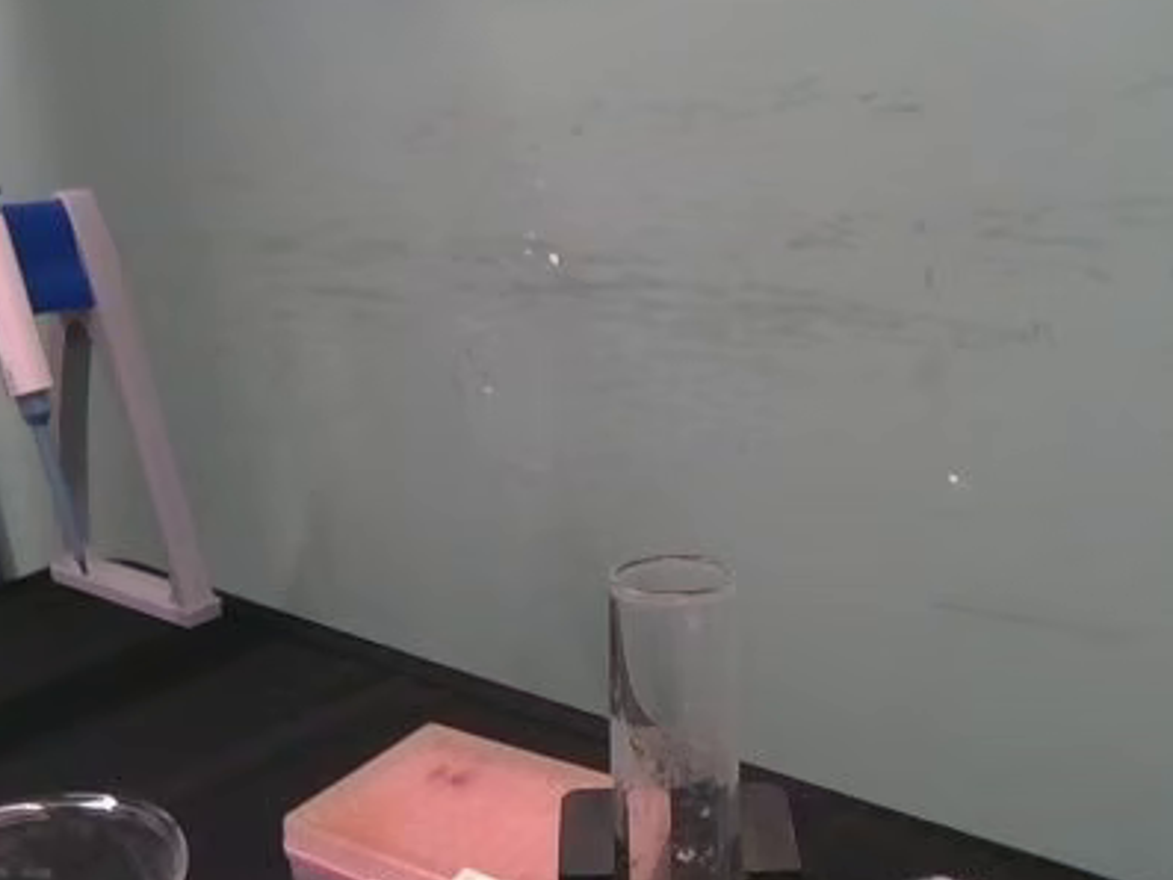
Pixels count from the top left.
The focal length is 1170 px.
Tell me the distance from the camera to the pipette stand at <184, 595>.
about 74.7 cm

